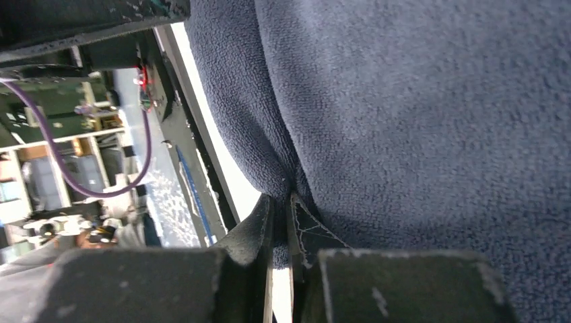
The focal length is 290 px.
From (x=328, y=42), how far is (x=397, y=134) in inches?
1.77

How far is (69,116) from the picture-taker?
337.8cm

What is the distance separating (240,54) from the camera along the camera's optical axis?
13.8cm

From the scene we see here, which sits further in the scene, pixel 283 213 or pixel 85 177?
pixel 85 177

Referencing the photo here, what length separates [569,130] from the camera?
0.066 metres

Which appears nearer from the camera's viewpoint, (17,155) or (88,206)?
(88,206)

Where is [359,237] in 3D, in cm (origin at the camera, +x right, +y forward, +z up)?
(3.1, 12.0, -3.1)

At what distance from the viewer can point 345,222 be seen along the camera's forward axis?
123 millimetres

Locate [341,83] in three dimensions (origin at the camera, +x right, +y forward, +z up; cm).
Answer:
(2.2, 11.2, 3.0)

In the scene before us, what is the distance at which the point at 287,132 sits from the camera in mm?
138

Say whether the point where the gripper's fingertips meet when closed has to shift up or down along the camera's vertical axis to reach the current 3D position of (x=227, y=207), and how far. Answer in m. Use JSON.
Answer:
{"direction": "down", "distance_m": 0.028}

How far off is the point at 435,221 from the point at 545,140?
0.039 meters

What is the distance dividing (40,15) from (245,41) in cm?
8.4

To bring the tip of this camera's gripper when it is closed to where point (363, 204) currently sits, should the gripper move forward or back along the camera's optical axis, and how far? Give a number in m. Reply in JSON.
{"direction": "back", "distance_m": 0.034}

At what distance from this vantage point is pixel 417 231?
102mm

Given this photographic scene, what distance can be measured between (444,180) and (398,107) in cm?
2.7

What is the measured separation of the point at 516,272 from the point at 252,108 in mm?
115

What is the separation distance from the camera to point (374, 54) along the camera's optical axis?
9.8 cm

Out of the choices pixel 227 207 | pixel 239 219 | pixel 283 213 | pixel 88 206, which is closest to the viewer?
pixel 283 213

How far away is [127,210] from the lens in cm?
91.2

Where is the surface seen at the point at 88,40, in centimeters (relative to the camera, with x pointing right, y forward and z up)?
(-8.4, 12.3, 5.2)

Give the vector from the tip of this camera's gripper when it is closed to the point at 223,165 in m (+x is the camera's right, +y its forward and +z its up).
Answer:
(-0.052, 0.109, 0.014)

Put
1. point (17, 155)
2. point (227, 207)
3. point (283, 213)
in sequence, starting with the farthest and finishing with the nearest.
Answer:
point (17, 155)
point (227, 207)
point (283, 213)

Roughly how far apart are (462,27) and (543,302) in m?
0.076

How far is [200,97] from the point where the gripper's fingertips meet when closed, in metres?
0.157

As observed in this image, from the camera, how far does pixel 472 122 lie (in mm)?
80

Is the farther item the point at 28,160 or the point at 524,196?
the point at 28,160
